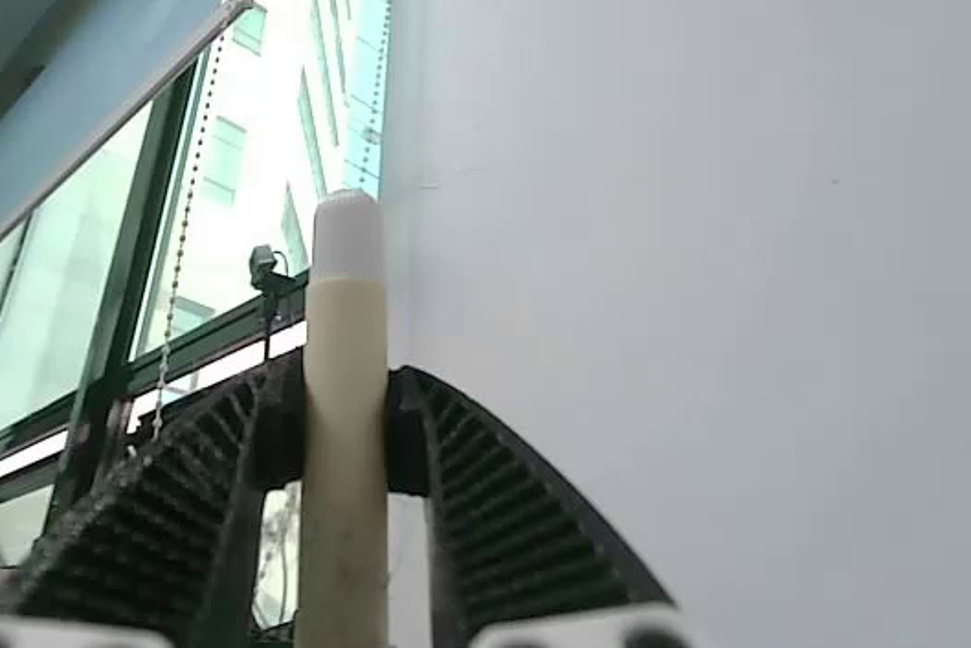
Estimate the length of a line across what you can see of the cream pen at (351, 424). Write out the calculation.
True span ≈ 1.2 cm
Endpoints: (305, 424), (382, 424)
Span in the image = 382 - 305 = 77 px
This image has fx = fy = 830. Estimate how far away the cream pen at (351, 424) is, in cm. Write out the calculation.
Depth = focal length * true span / span in the image = 830 * 1.2 / 77 = 12.9 cm
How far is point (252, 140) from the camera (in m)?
1.416
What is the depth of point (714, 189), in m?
0.585
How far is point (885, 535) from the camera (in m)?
0.417
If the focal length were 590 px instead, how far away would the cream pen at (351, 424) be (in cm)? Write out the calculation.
Depth = focal length * true span / span in the image = 590 * 1.2 / 77 = 9.2 cm
